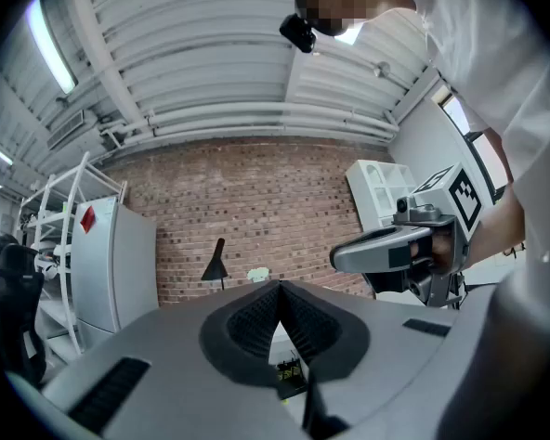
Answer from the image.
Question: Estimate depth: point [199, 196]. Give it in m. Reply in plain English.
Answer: Measured from the camera, point [199, 196] is 1.29 m away.

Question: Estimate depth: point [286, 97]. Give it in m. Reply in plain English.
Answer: Measured from the camera, point [286, 97] is 1.31 m away.

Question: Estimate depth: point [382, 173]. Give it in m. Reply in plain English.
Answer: Measured from the camera, point [382, 173] is 1.29 m away.

